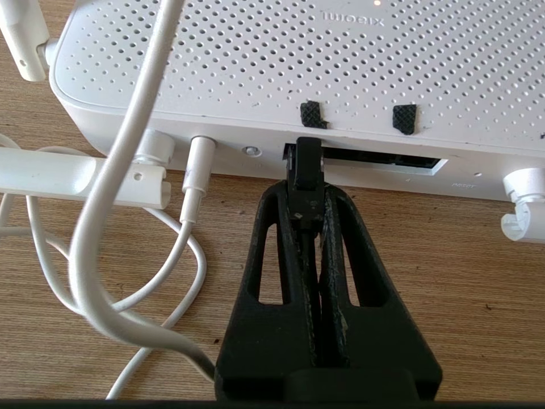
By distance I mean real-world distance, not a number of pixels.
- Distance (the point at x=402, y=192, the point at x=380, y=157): 1 inch
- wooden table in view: Yes
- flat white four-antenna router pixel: x=341, y=63
